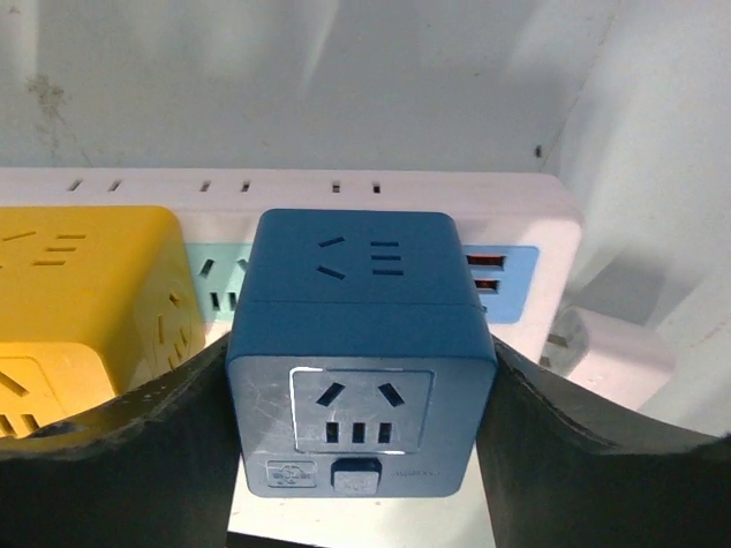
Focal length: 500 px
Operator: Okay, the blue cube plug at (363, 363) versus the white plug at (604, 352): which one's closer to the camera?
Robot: the blue cube plug
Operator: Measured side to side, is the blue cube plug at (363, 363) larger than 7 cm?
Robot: no
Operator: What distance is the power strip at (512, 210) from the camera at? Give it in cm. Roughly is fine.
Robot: approximately 16 cm
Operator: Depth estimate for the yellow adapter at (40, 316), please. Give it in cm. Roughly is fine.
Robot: approximately 11 cm
